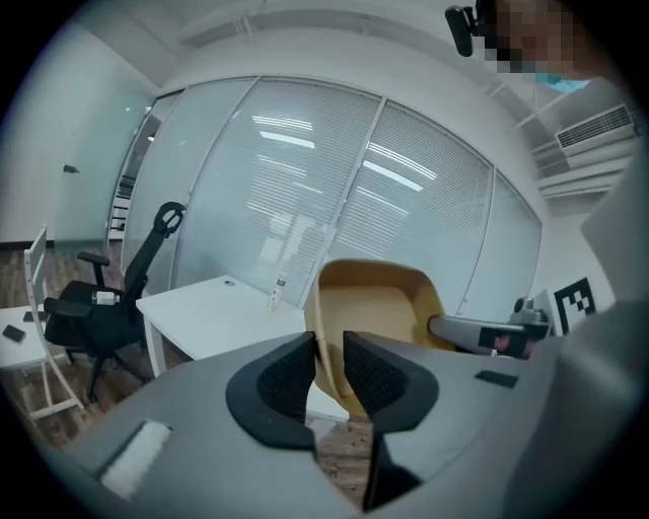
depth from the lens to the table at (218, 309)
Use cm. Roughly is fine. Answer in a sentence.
The camera sees the table at (218, 309) at a depth of 57 centimetres.
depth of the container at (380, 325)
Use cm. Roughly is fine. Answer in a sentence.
The camera sees the container at (380, 325) at a depth of 16 centimetres.
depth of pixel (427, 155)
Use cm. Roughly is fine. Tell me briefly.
The camera sees pixel (427, 155) at a depth of 82 centimetres.
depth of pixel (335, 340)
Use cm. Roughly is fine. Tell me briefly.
The camera sees pixel (335, 340) at a depth of 13 centimetres.
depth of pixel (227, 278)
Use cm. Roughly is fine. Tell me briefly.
The camera sees pixel (227, 278) at a depth of 88 centimetres.
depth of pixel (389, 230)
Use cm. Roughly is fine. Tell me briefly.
The camera sees pixel (389, 230) at a depth of 88 centimetres.
